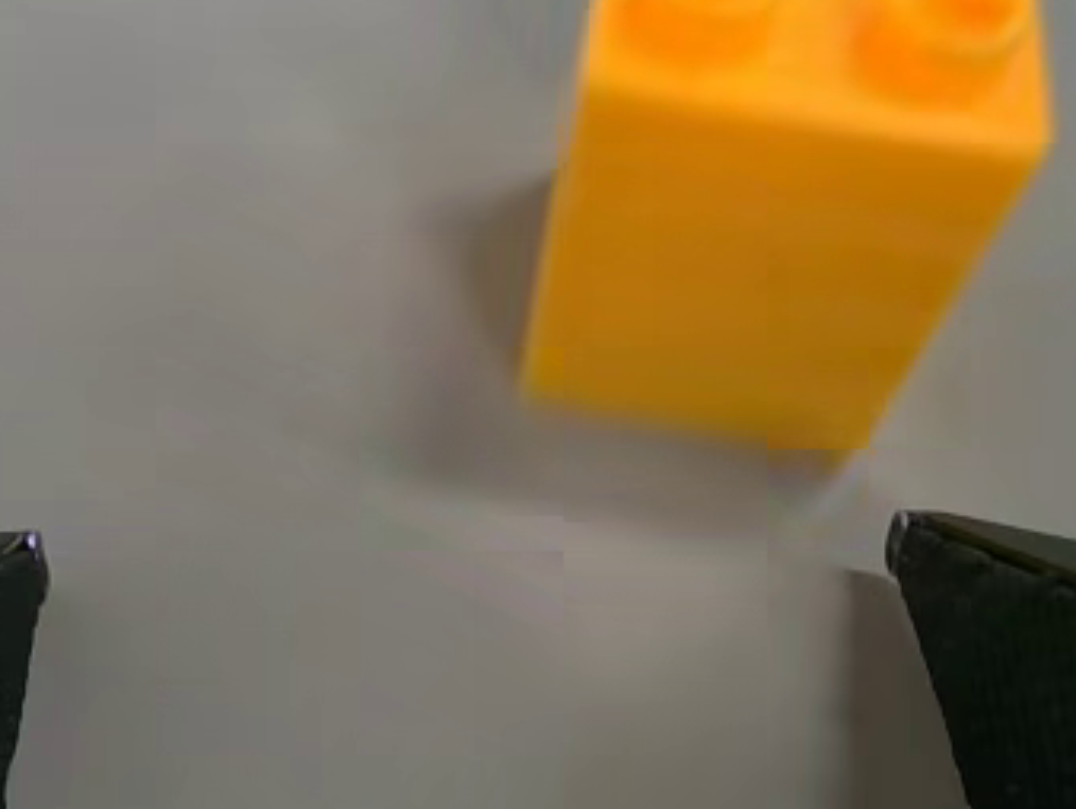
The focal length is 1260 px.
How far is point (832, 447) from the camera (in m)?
0.108
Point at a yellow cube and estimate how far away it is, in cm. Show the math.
Pixel: (816, 116)
Edges: (581, 79), (1035, 163)
Size in the image = √((1035 − 581)² + (163 − 79)²) = 462 px
Actual size ≈ 3.0 cm
Distance = focal length × actual size ÷ size in the image = 1260 × 3.0 ÷ 462 = 8.2 cm
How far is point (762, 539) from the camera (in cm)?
10.3
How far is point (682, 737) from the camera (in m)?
0.093
